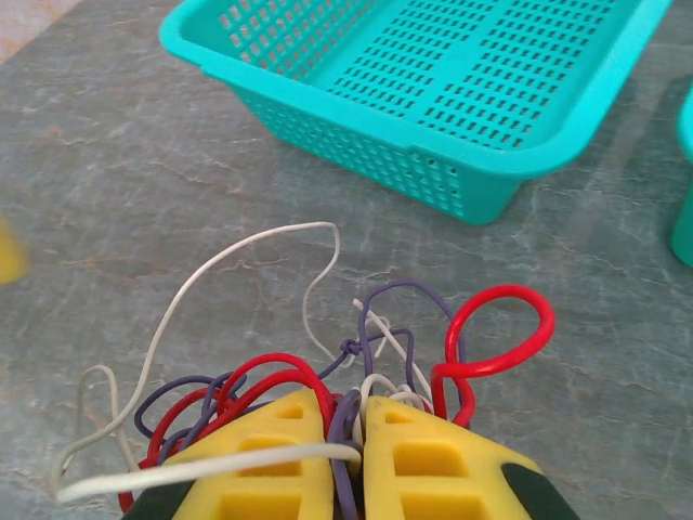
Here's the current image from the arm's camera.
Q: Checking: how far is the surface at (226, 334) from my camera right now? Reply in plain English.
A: From the lens, the surface at (226, 334) is about 271 millimetres away.
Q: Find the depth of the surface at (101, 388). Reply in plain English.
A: The surface at (101, 388) appears at a camera distance of 268 millimetres.
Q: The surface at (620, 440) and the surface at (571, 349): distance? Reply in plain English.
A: Between the surface at (620, 440) and the surface at (571, 349), the distance is 48 millimetres.
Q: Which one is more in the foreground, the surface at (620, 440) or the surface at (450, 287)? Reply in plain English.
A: Looking at the surface at (620, 440) and the surface at (450, 287), what sits nearer the lens is the surface at (620, 440).
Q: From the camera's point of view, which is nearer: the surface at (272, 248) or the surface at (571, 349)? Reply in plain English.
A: Between the surface at (272, 248) and the surface at (571, 349), the one closer to the camera is the surface at (571, 349).
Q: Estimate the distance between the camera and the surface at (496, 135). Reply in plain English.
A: The surface at (496, 135) sits 306 millimetres from the camera.
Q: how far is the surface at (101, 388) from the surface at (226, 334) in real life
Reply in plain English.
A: The distance separating the surface at (226, 334) and the surface at (101, 388) is roughly 87 millimetres.
